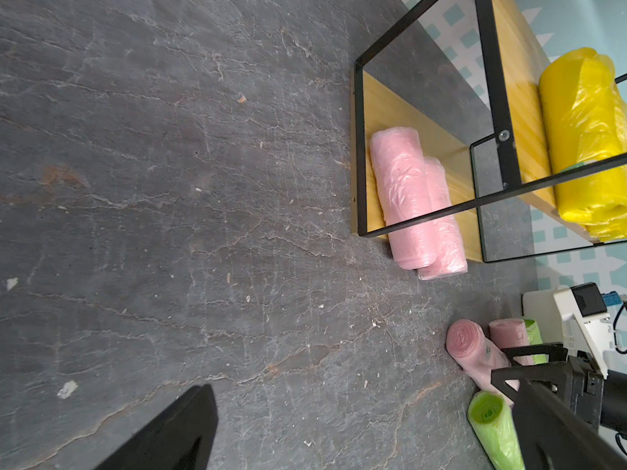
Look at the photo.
Let me know the depth of the surface at x=190, y=306. No need to be exact. Tell me briefly.
Answer: About 229 millimeters from the camera.
need distance the surface at x=104, y=387 to the surface at x=261, y=156
No need to be exact. Tell me briefly.
Answer: Best guess: 186 millimeters.
Determine whether the surface at x=388, y=237 is positioned at a distance of less than 230 millimeters from the camera.
Answer: no
Tell me the distance from the camera to the surface at x=104, y=387. No need to be exact. Tell me briefly.
Answer: Looks like 196 millimeters.
